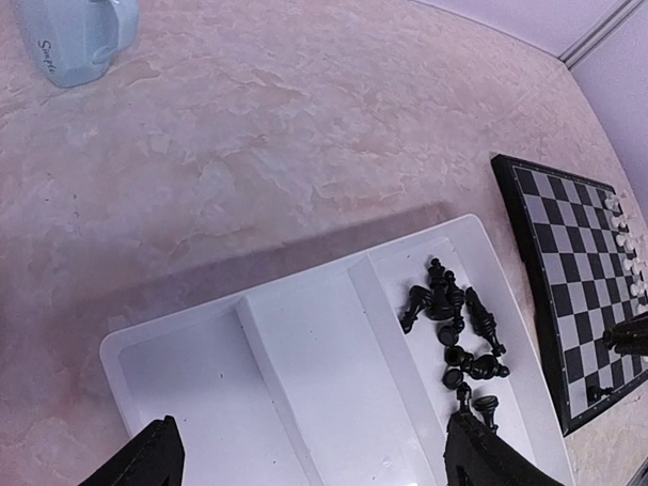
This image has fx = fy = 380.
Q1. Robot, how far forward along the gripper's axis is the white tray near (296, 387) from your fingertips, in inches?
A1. 3.9

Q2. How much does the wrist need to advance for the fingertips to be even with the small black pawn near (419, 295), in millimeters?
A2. 151

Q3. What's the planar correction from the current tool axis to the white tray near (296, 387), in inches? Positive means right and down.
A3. (-0.3, +3.2)

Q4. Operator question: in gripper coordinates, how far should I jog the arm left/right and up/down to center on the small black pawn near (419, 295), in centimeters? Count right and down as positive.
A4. (+7.6, +4.9)

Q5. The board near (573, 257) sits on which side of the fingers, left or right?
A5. right

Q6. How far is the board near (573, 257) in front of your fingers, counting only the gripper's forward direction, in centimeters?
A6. 23.1

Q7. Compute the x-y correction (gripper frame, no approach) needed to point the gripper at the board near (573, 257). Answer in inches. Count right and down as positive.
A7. (+11.1, +2.4)

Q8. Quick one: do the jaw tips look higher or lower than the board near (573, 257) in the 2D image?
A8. lower

